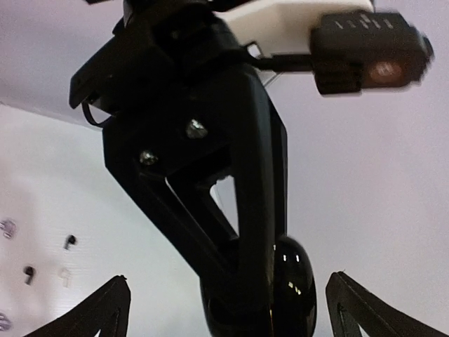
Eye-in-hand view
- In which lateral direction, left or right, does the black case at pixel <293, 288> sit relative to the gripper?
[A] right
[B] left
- [A] right
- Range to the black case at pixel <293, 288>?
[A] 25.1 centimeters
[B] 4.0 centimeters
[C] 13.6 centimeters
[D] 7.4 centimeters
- [D] 7.4 centimeters
